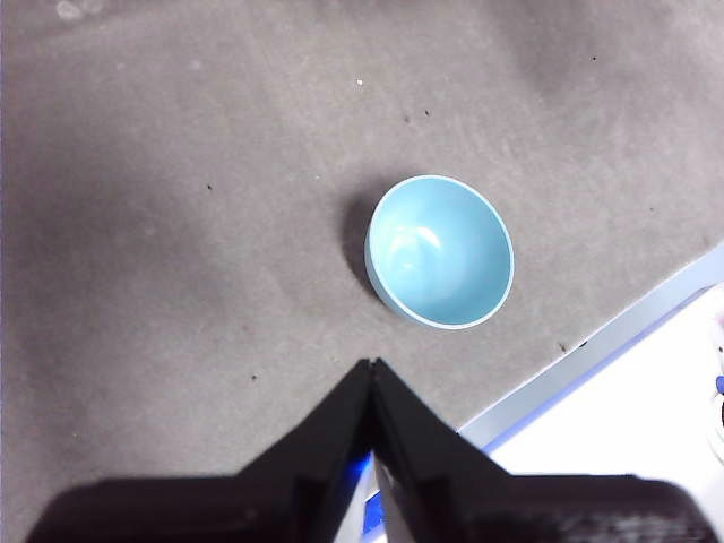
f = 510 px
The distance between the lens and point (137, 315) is 35 centimeters.
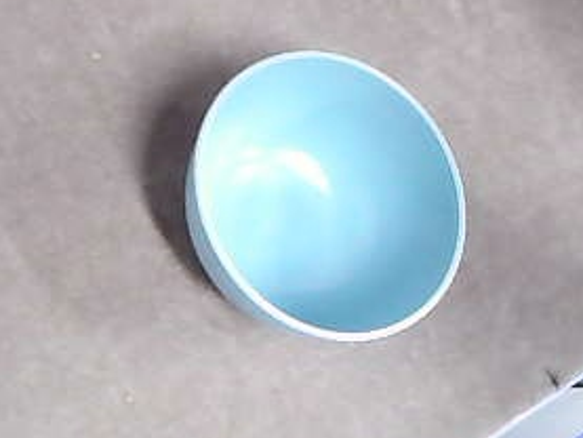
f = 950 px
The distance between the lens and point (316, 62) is 40 centimeters.
